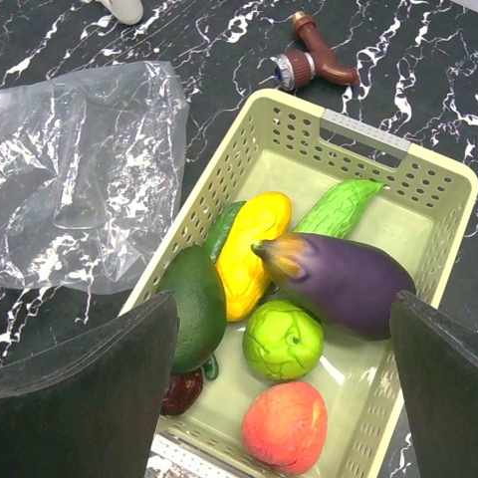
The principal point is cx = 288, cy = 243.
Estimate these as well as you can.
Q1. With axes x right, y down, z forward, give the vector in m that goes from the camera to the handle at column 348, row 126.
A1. (0.051, -0.099, 0.368)

